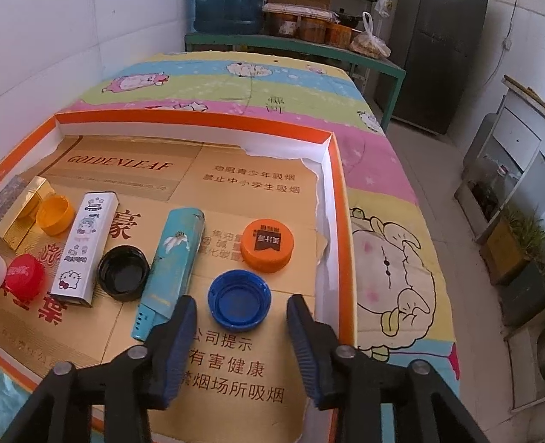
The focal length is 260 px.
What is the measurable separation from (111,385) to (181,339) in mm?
35

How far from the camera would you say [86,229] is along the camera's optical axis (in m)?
0.13

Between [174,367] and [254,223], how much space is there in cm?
9.3

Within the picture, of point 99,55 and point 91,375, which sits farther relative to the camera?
point 99,55

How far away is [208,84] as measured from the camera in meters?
0.35

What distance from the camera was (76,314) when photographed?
107mm

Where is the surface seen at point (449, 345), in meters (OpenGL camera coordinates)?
(0.120, -0.078, -0.129)

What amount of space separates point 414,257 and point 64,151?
1.114ft

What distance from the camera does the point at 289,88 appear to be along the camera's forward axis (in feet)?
1.23

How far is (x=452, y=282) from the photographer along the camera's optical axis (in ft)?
2.69

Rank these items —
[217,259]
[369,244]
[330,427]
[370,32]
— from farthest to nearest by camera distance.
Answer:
[370,32] > [369,244] > [217,259] > [330,427]

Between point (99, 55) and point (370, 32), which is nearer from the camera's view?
point (99, 55)

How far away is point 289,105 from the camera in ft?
1.06

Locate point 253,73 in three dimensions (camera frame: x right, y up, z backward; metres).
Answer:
(-0.027, 0.269, -0.417)

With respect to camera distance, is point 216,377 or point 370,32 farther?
point 370,32

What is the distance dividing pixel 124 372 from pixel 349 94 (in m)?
0.48

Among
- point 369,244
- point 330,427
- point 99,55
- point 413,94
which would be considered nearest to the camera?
point 330,427

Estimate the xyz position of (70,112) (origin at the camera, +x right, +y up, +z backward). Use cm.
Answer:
(-21.3, 12.3, -20.2)

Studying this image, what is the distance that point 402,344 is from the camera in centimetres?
12.9

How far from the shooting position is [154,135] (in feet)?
0.72

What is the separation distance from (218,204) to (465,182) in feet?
4.79

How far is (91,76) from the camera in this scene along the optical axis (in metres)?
0.36

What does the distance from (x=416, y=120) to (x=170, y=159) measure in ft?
6.80
